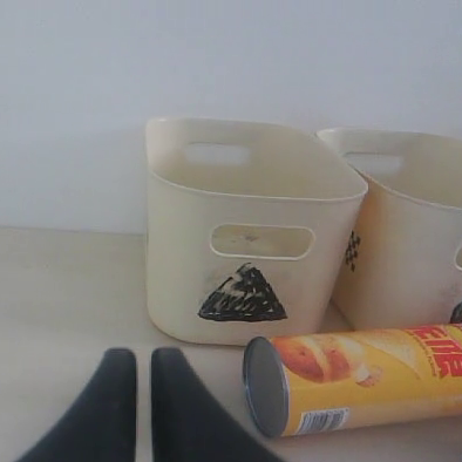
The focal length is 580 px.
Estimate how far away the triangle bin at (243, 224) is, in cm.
46.0
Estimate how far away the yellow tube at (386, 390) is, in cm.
40.1
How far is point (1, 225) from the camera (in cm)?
69.3
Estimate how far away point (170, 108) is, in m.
0.633
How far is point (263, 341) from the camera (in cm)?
38.9
